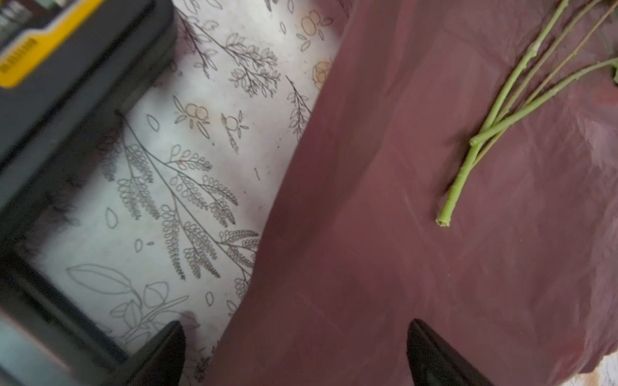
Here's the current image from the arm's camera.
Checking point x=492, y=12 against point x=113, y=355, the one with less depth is point x=113, y=355.
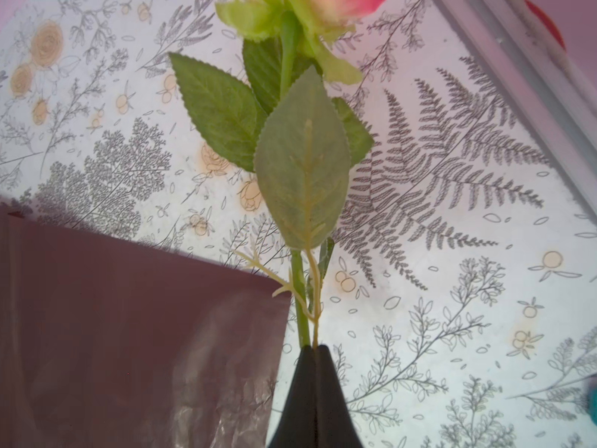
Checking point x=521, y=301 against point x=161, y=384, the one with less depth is point x=521, y=301.
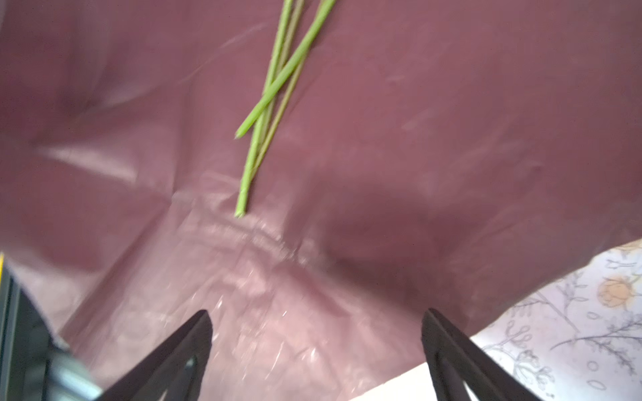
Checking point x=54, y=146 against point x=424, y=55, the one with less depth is point x=424, y=55.
